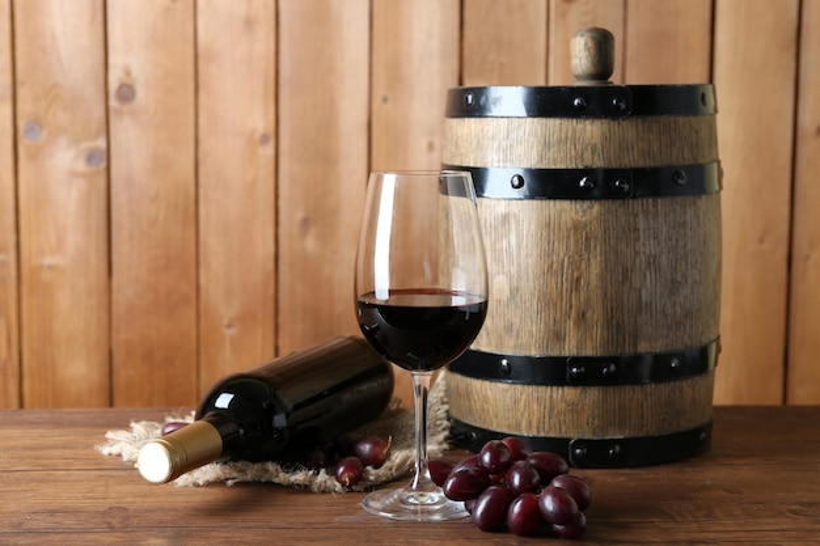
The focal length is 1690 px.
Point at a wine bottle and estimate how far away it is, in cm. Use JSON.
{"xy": [278, 410], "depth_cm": 114.3}
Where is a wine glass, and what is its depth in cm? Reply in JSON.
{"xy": [421, 301], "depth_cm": 104.4}
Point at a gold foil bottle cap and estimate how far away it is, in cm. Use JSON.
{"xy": [180, 452], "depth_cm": 104.6}
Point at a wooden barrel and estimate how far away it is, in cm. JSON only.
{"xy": [592, 267], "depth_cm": 116.2}
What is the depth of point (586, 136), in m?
1.162
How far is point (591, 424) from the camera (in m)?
1.177
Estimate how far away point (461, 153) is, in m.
1.213
